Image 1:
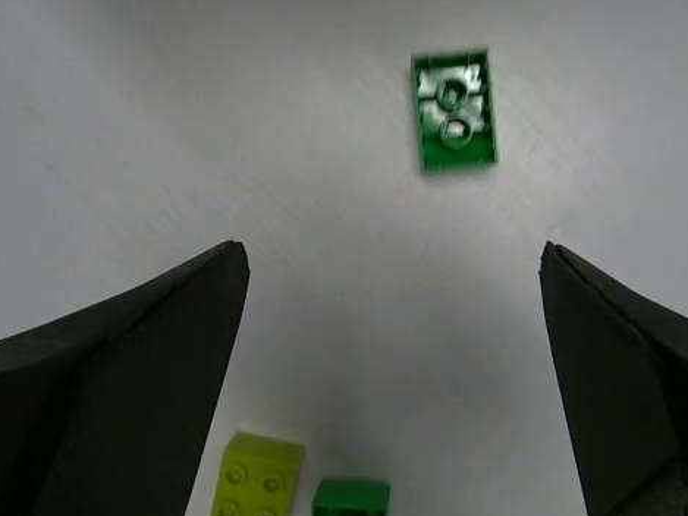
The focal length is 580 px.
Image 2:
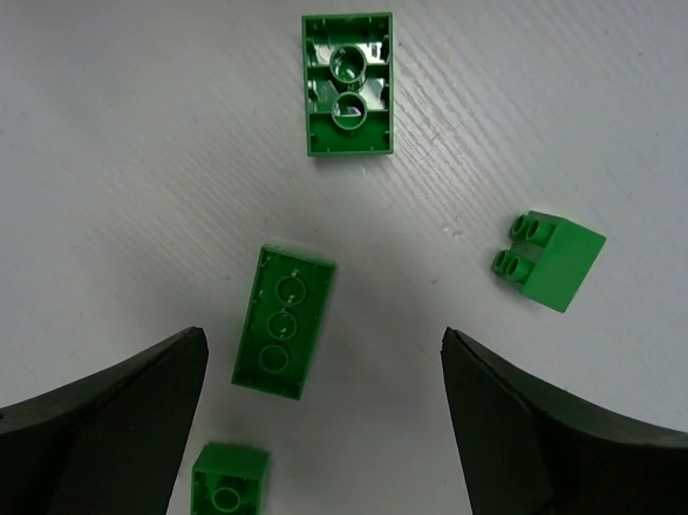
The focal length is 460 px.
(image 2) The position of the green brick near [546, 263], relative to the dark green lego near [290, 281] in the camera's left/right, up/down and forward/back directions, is 97 millimetres right, 6 millimetres up and 28 millimetres back.
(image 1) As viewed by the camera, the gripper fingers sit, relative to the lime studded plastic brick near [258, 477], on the right.
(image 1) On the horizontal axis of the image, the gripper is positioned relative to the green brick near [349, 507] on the right.
